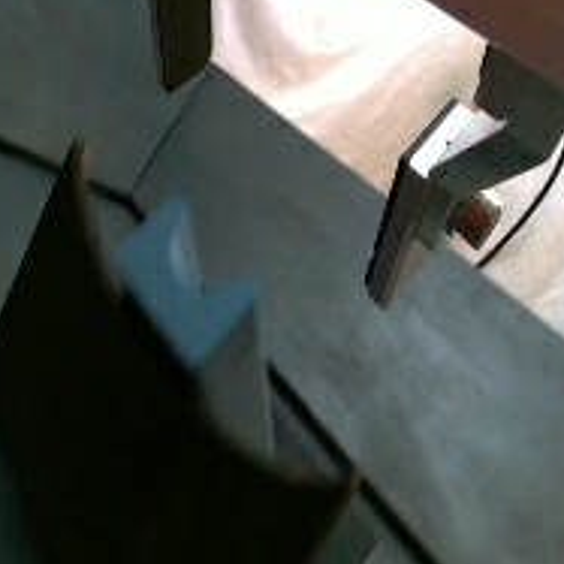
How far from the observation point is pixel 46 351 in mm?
145

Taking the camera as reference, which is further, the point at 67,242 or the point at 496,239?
the point at 496,239

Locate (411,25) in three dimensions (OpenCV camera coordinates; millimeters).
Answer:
(158, -235, 577)

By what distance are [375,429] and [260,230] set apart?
0.17m

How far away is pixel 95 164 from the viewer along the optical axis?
0.41 metres

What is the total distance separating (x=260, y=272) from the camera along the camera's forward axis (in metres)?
0.41

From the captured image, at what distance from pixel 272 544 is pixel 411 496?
0.780 feet

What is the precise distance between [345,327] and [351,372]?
0.03m

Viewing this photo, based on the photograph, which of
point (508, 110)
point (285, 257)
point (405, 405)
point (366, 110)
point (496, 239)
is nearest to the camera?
point (508, 110)

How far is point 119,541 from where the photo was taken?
12.4cm

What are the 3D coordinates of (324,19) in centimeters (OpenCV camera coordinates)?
(5.7, -26.9, 63.8)

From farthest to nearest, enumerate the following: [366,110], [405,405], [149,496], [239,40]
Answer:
[239,40] → [366,110] → [405,405] → [149,496]

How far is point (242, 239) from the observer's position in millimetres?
428

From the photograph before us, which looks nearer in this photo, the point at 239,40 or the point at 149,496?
the point at 149,496

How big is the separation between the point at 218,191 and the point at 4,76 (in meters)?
0.20

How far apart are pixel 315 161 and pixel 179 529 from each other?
1.349ft

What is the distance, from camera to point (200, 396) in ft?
0.39

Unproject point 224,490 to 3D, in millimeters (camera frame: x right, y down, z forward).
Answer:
(-13, 36, 111)

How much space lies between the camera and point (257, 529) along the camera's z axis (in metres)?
0.11

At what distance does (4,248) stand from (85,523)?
0.16m

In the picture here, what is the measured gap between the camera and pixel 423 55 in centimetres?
56.4

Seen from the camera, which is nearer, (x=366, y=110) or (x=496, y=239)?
(x=496, y=239)

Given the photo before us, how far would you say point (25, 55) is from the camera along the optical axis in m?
0.35
